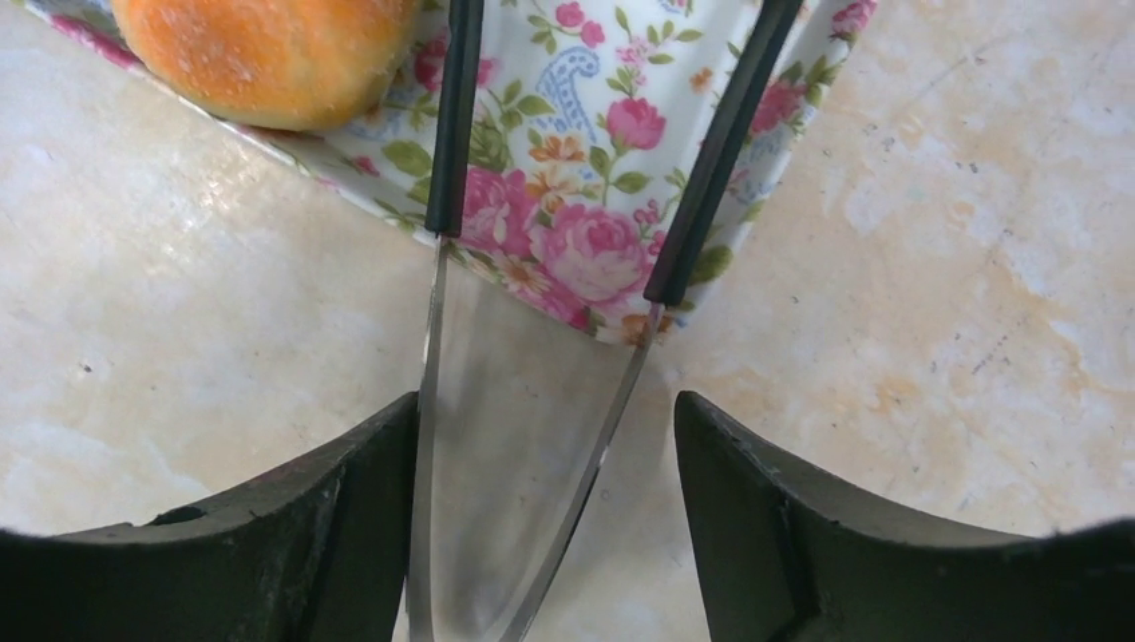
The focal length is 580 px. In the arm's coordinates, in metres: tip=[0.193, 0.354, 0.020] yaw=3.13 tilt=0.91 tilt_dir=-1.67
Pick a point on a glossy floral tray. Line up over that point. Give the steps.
Glossy floral tray: at (604, 72)
Where the gripper would land: (549, 401)
Gap right in the image ≈ 0.013 m
Gap up in the image ≈ 0.088 m
Image right, in the arm's axes = (cos(yaw), sin(yaw)) = (cos(3.13), sin(3.13)) = (-1.000, 0.012)
Image up, in the arm's axes = (-sin(yaw), cos(yaw)) = (-0.012, -1.000)
Move = gap right × image right + gap up × image up = 0.013 × (-1.000, 0.012) + 0.088 × (-0.012, -1.000) = (-0.014, -0.088) m
Target = tip + move = (0.193, 0.354) + (-0.014, -0.088) = (0.179, 0.266) m
Distance to move = √((-0.014)² + (-0.088)²) = 0.089 m
Lined up before moving (within 0.02 m)? 0.089 ≥ 0.02, so no
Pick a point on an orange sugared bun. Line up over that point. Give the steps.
Orange sugared bun: at (281, 63)
Where the gripper would land: (549, 401)
Gap right in the image ≈ -0.059 m
Gap up in the image ≈ 0.071 m
Image right, in the arm's axes = (cos(yaw), sin(yaw)) = (cos(3.13), sin(3.13)) = (-1.000, 0.012)
Image up, in the arm's axes = (-sin(yaw), cos(yaw)) = (-0.012, -1.000)
Move = gap right × image right + gap up × image up = -0.059 × (-1.000, 0.012) + 0.071 × (-0.012, -1.000) = (0.058, -0.072) m
Target = tip + move = (0.193, 0.354) + (0.058, -0.072) = (0.251, 0.282) m
Distance to move = √(0.058² + (-0.072)²) = 0.092 m
Lined up before moving (within 0.02 m)? 0.092 ≥ 0.02, so no
